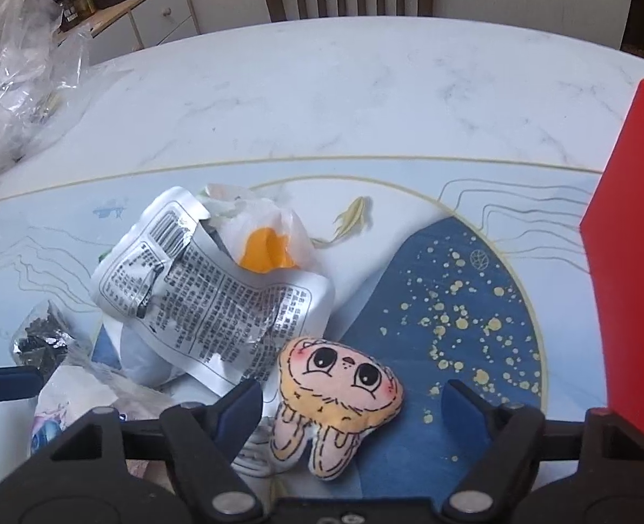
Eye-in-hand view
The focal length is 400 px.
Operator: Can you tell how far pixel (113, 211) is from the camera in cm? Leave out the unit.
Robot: 28.5
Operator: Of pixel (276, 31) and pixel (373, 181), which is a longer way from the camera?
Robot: pixel (276, 31)
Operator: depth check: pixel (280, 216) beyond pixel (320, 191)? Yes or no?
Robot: No.
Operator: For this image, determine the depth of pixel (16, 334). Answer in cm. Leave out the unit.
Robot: 19.3
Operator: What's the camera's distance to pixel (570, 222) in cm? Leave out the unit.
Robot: 21.5
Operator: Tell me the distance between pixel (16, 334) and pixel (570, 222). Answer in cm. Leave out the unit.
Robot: 34.9
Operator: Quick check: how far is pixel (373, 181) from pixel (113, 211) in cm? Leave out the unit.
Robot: 19.9
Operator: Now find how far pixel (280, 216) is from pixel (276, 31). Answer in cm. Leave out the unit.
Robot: 38.7
